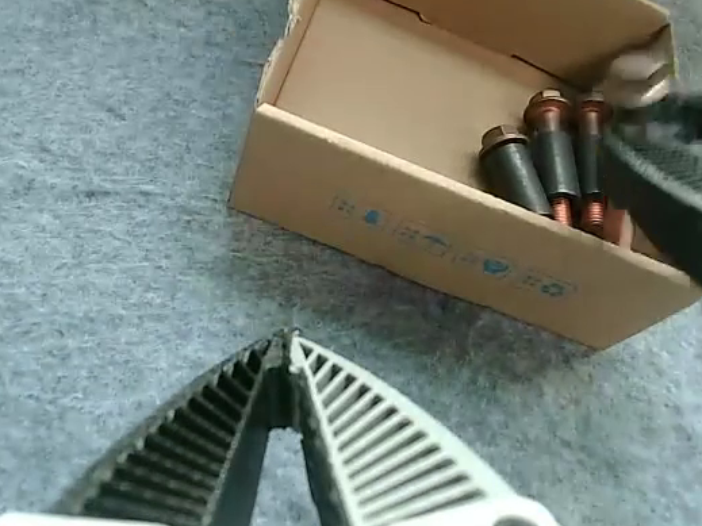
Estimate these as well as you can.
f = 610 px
Comparing the spot at pixel (108, 503) with the spot at pixel (35, 207), the nearer to the camera is the spot at pixel (108, 503).
The distance from the camera to the spot at pixel (81, 290) comes out to 7.1 inches.
In camera coordinates, the spot at pixel (486, 84) has a depth of 11.3 inches.
Looking through the camera, the spot at pixel (403, 304) is about 8.5 inches away.
In the real scene, the spot at pixel (486, 84) and the spot at pixel (108, 503) are separated by 10.0 inches, point to point.
Measured in 3D, the distance from the spot at pixel (81, 290) to the spot at pixel (10, 88) is 3.2 inches.
The depth of the spot at pixel (10, 88) is 8.1 inches.
The distance between the lens and the spot at pixel (206, 200) is 8.3 inches.
